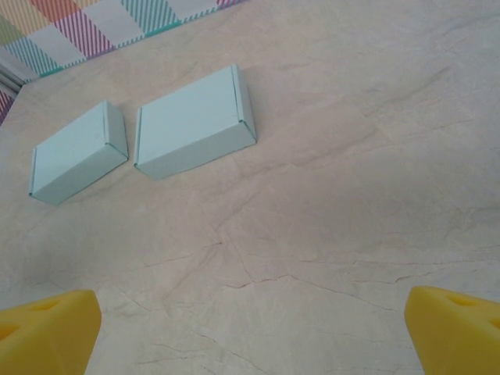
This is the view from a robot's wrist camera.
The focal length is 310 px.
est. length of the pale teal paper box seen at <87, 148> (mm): 166
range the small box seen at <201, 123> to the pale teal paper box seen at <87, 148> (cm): 19
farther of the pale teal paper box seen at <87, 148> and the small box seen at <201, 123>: pale teal paper box
